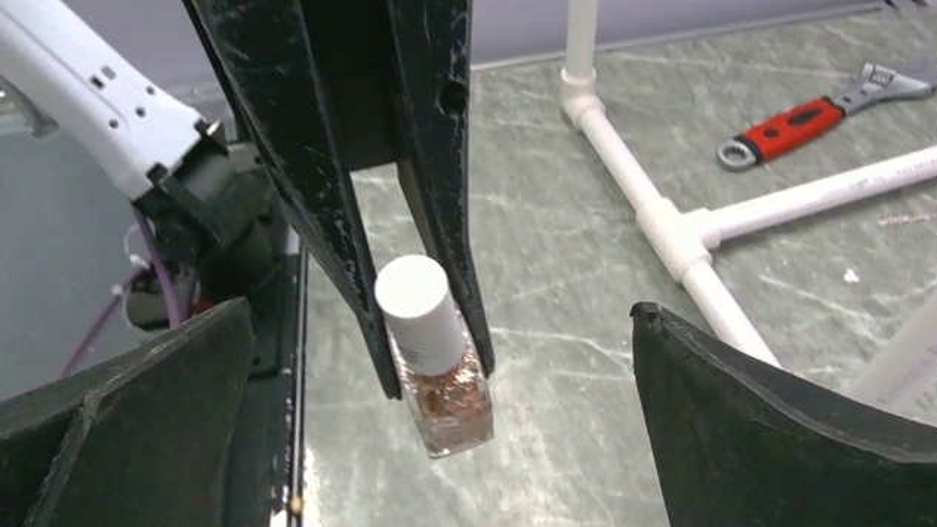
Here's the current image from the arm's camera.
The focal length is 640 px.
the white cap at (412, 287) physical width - 1.4 centimetres
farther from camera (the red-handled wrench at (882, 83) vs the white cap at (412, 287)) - the red-handled wrench
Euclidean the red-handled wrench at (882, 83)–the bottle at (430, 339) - 65.6 centimetres
